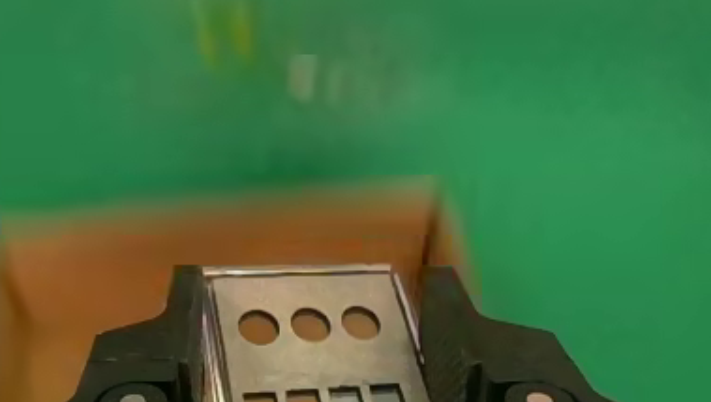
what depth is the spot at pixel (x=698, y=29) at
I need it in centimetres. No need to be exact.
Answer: 47 cm
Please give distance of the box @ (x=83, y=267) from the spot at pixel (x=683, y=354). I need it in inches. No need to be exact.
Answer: 10 in
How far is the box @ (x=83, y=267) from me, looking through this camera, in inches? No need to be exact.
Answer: 13 in
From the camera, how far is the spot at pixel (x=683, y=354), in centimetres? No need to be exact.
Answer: 34 cm
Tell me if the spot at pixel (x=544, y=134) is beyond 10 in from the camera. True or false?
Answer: true
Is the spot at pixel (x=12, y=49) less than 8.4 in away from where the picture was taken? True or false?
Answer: false
